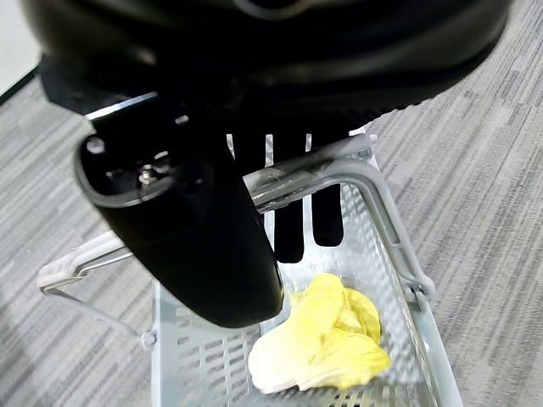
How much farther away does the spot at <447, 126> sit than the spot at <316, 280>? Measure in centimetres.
38.7
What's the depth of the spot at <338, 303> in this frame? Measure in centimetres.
31.9
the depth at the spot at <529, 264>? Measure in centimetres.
51.3
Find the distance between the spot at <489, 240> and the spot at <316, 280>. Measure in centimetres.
47.6
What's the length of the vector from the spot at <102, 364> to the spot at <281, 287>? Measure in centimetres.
84.6
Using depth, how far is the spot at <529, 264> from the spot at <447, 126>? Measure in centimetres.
40.7
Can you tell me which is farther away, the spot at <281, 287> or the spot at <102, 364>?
spot at <102, 364>
